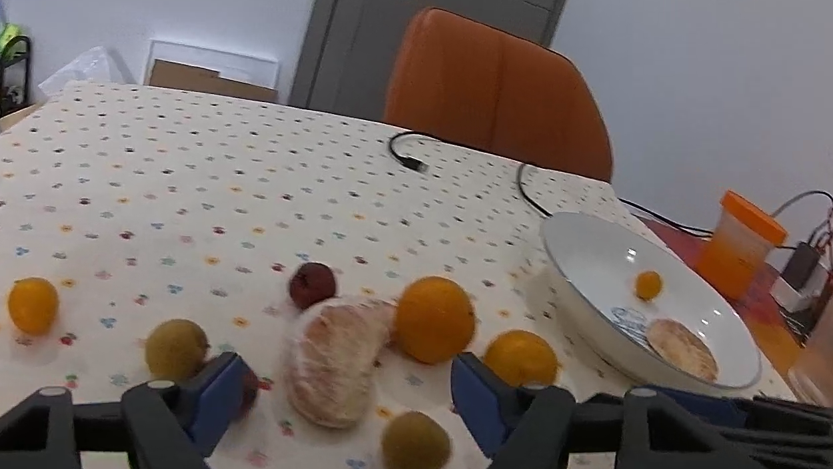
For a 2in opening, is the orange @ (x=434, y=329) narrow enough?
Answer:
yes
Estimate the distance between the camera and the orange @ (x=434, y=329). Report lengths in inches. Leave out the unit.
Answer:
9.1
Any idea how far the peeled pomelo segment @ (x=338, y=339) is from the orange @ (x=434, y=329) in inches? Leave out the unit.
Answer:
1.8
Which of the orange-lidded cup and the dark red small fruit @ (x=312, y=284) is the camera farther from?
Answer:
orange-lidded cup
As seen in the photo, which lies farther from the camera: the peeled pomelo segment or the white plate?
Answer:
white plate
